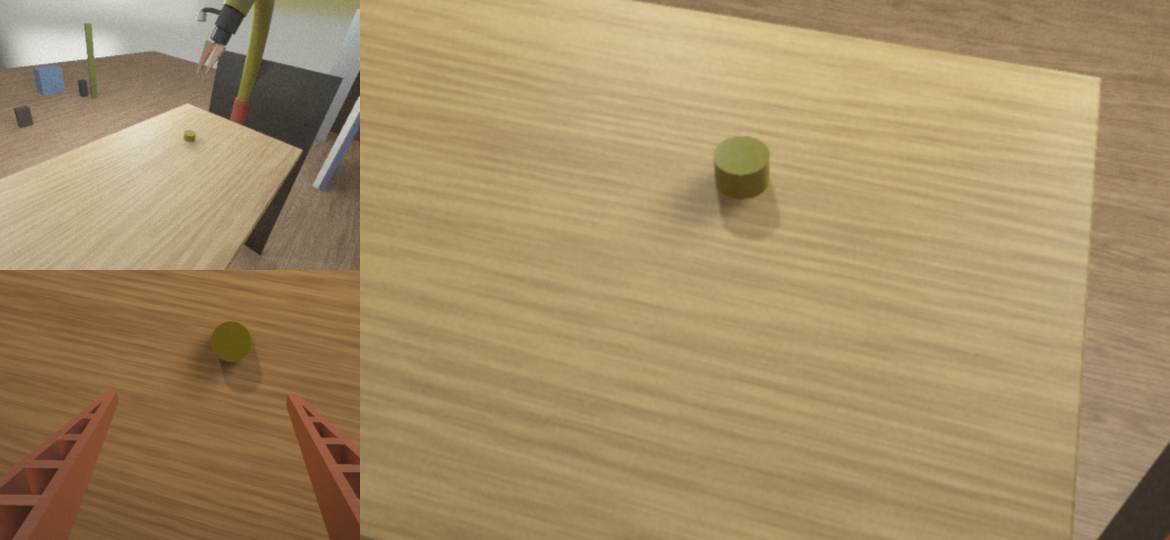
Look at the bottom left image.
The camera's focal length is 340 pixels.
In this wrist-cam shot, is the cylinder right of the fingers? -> Yes.
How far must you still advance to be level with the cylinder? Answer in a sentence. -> Counting only the direction the gripper points, the cylinder is ahead of the jaw tips by 0.207 m.
